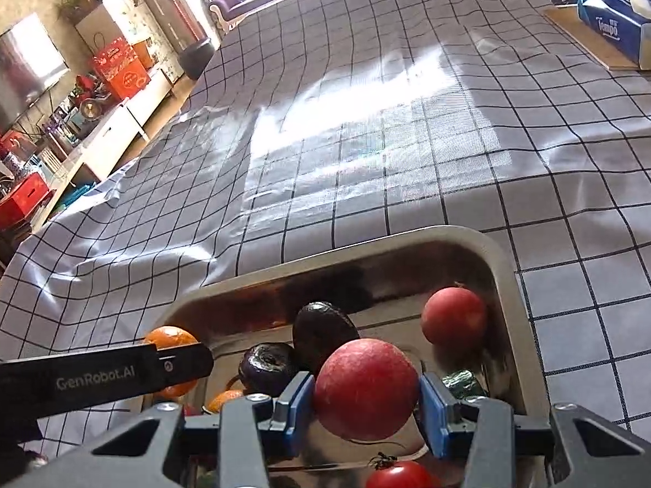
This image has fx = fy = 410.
A robot must accept the correct claim about distance to the camera. Which does it accept: the dark fruit located at (323,328) is nearer or the red fruit located at (365,397) is nearer?
The red fruit is nearer.
Would the dark fruit located at (323,328) need a longer hook than the red fruit located at (365,397) to pull it in to the camera?
Yes.
